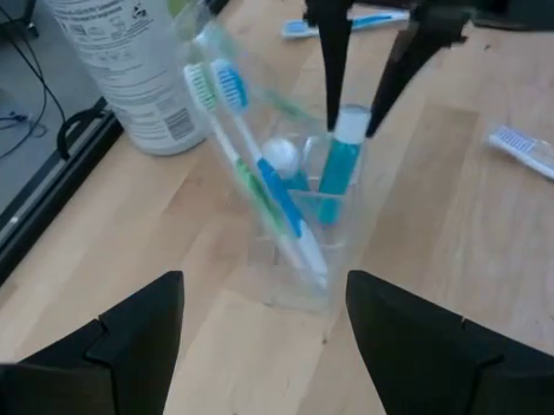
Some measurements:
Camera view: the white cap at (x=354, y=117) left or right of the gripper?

Right

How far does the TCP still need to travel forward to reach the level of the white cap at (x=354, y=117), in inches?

Around 6.3 inches

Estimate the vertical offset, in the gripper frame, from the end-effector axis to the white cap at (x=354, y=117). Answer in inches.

Up: 1.2 inches

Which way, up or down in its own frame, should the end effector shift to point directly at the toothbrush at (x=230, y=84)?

Up

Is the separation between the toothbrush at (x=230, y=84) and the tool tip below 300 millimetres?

Yep

